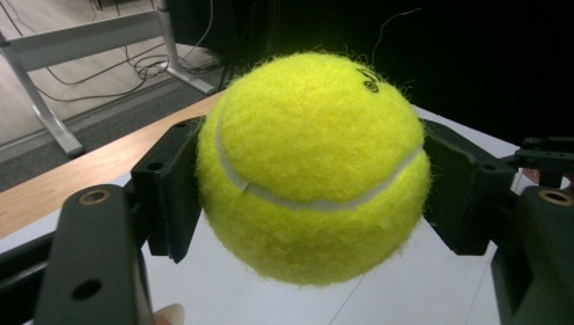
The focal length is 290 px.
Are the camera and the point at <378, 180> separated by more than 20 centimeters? No.
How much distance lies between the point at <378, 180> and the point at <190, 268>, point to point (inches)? Approx. 10.2 inches.
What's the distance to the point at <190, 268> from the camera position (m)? Approx. 0.286 meters.
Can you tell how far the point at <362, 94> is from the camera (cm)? Approx. 8.0 centimeters.
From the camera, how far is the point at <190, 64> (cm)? Approx. 210.7 centimeters.
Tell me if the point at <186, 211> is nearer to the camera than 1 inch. No.
